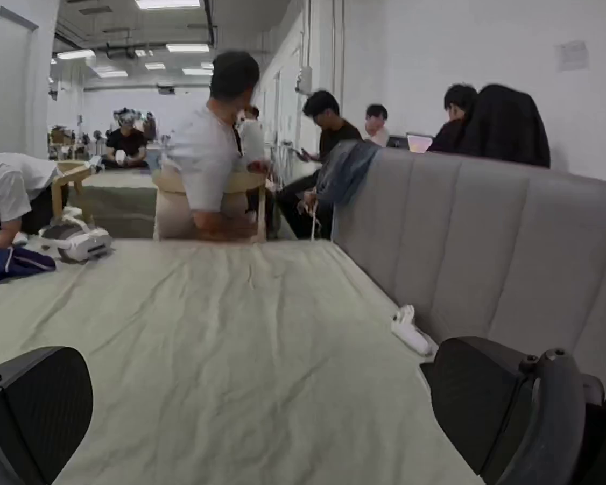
Prompt: Where along the depth axis is pixel (418,18), counting from the camera?
A. 10.5 meters B. 22.5 meters C. 2.3 meters D. 4.9 meters
Response: C. 2.3 meters

Prompt: How far apart are pixel (227,283) and pixel (378,37) in real space, point to point?
A. 3.6 meters B. 2.3 meters C. 5.5 meters D. 8.5 meters
Response: A. 3.6 meters

Prompt: Let me know whether pixel (245,166) is farther from the camera than 0.8 meters.
A. No B. Yes
Response: B. Yes

Prompt: I need to know which is nearer the camera, pixel (378,37) or pixel (190,95).
A. pixel (190,95) B. pixel (378,37)
Response: B. pixel (378,37)

Prompt: What's the camera depth reading for pixel (347,394)?
A. 0.3 meters B. 0.5 meters
Response: B. 0.5 meters

Prompt: Which of pixel (354,219) and pixel (227,283) is the camera farther from?
A. pixel (227,283) B. pixel (354,219)
Response: B. pixel (354,219)

Prompt: If you stretched a string from pixel (245,166) straight to pixel (354,219), how long would it be?
A. 0.2 meters B. 0.5 meters C. 1.2 meters D. 2.5 meters
Response: B. 0.5 meters

Prompt: How distant is pixel (418,18) from pixel (190,95)?
A. 5.5 meters B. 1.4 meters C. 11.1 meters D. 2.7 meters
Response: A. 5.5 meters

